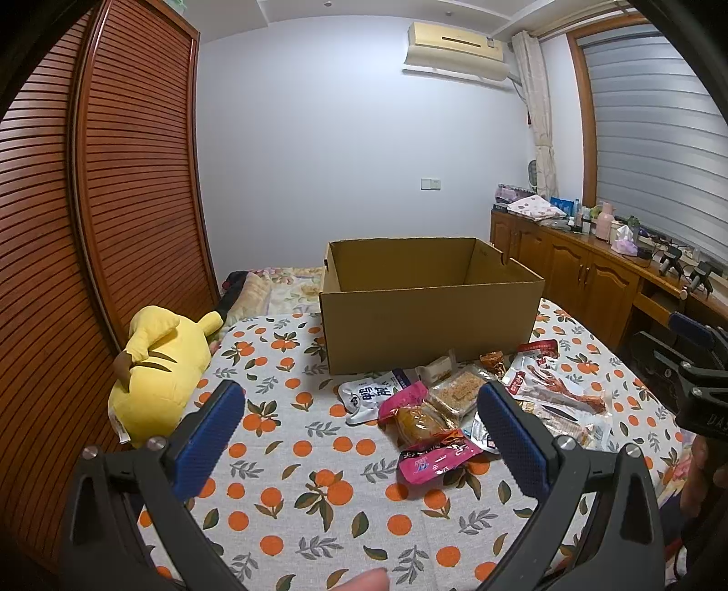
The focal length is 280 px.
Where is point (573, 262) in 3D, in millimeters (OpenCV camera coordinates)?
(1250, -236, 1293)

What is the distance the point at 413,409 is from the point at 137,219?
928mm

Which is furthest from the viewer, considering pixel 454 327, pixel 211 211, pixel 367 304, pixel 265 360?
pixel 211 211

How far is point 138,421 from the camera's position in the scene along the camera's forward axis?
351 mm

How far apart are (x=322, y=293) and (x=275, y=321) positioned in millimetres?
231

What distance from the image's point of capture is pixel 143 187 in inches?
25.79

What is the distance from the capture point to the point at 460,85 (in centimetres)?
168.4

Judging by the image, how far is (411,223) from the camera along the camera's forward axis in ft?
7.212

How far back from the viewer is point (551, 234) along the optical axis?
147.1cm

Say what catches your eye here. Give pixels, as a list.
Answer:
- slatted wardrobe (113, 182)

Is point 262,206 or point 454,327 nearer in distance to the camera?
point 454,327

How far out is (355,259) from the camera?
0.531 m

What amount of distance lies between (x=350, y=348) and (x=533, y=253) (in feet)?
6.178

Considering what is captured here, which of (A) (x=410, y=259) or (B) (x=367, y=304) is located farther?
(A) (x=410, y=259)

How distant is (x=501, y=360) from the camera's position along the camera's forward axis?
34.3cm

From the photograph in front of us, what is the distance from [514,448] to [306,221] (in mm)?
2188

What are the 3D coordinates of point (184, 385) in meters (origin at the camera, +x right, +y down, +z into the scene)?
(-0.357, 0.169, 0.464)

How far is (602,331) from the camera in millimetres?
1099
